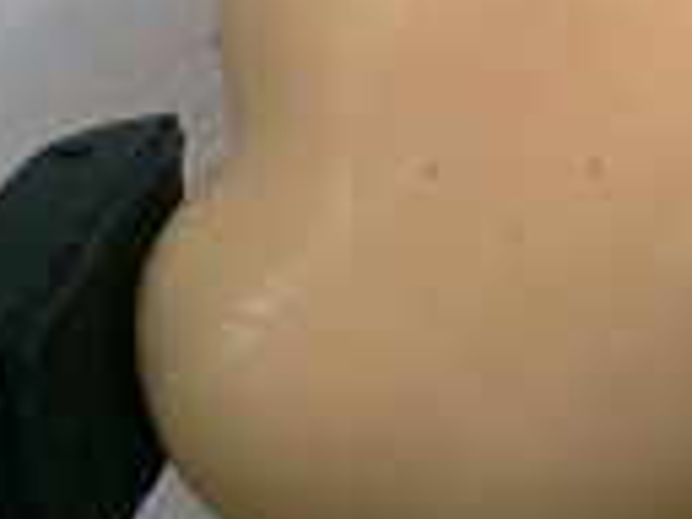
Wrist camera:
The image puts point (494, 310) at a depth of 2.7 inches.
From the viewpoint of this photo, point (197, 364) is 2.8 inches away.
From where the picture was taken, point (18, 305) is about 2.9 inches away.
